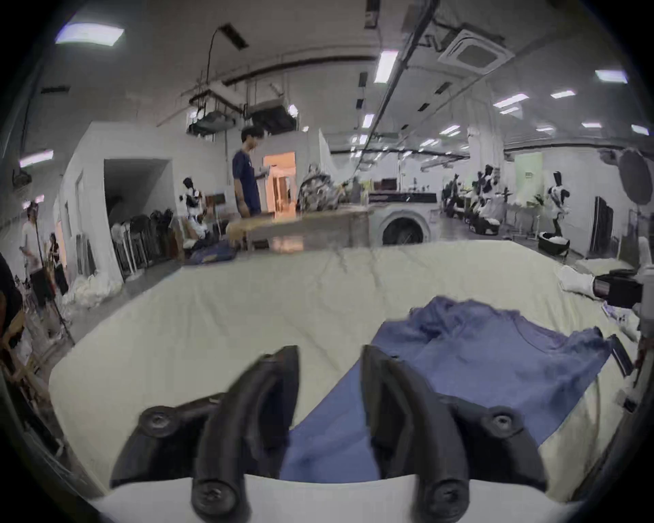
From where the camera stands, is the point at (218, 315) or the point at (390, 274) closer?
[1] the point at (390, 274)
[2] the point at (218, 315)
2
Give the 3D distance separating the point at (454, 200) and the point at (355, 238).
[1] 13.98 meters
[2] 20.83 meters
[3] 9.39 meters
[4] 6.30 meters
4
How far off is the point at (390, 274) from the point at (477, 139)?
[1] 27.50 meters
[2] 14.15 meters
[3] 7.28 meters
3
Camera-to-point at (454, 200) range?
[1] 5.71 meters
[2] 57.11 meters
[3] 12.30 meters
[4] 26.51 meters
1
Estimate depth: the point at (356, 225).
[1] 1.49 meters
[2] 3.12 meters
1
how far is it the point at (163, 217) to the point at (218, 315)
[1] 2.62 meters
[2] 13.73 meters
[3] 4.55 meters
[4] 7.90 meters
3
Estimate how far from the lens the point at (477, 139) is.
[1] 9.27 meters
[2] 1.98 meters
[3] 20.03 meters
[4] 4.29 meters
4
